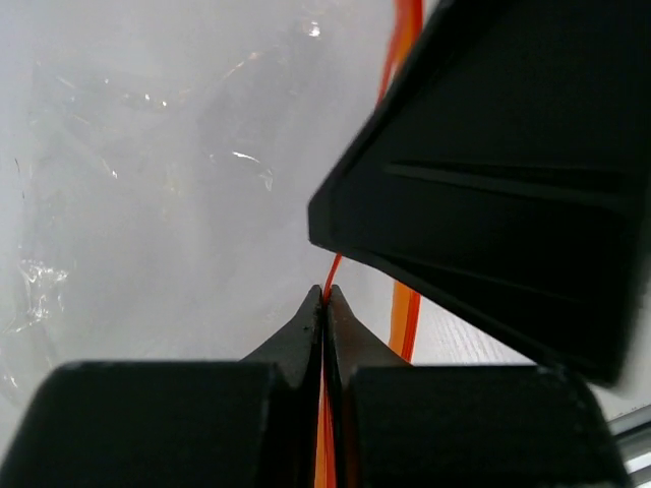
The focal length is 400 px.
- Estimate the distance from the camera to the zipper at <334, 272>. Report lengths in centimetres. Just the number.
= 29.0
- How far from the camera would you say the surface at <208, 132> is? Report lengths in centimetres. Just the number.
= 29.5
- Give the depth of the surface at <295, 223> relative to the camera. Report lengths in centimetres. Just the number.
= 29.2
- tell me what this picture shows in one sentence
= black gripper fingers are up close to a clear, crinkly plastic bag with a red and orange strip, over a pale surface.
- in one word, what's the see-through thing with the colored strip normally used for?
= storage
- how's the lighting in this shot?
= it's fairly bright, with small shiny glints here and there.
